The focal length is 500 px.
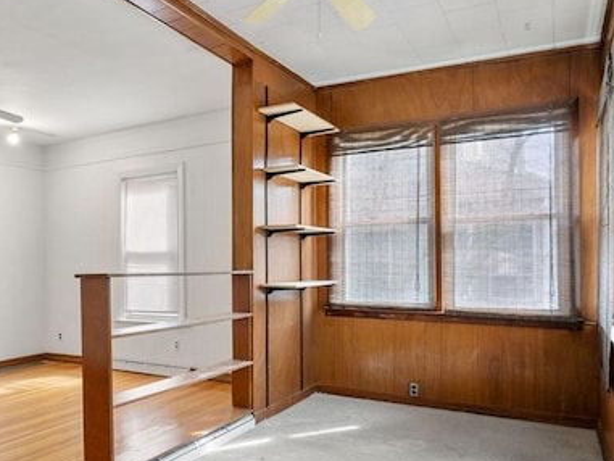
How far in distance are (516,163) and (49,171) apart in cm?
557

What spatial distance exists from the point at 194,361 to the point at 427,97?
348 cm

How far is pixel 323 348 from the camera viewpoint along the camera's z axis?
14.5ft

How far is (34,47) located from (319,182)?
7.82ft

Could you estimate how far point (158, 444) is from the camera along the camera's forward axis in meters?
3.11

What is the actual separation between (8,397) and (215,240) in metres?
2.37

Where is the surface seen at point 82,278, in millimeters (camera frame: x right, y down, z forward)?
(-1140, 244, 2529)

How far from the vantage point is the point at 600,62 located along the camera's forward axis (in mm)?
3509

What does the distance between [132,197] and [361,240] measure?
293 centimetres

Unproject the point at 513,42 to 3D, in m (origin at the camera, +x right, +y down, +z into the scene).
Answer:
(1.47, -1.33, 3.59)

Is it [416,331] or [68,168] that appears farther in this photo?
[68,168]

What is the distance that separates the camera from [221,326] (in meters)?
5.02

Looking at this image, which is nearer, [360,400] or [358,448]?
[358,448]

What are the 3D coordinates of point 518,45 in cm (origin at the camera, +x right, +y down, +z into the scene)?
(152, -133, 364)

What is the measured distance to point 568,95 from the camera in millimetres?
3637

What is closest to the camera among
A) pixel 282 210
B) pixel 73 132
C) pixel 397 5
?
pixel 397 5

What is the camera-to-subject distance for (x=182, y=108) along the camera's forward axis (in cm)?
516

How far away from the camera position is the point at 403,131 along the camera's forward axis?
4.12 metres

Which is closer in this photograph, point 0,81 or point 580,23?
point 580,23

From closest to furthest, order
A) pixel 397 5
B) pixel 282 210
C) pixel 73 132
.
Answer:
pixel 397 5 < pixel 282 210 < pixel 73 132

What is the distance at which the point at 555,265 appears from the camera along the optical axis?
141 inches

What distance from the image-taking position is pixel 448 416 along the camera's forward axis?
3.71 m

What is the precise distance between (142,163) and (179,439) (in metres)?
3.44
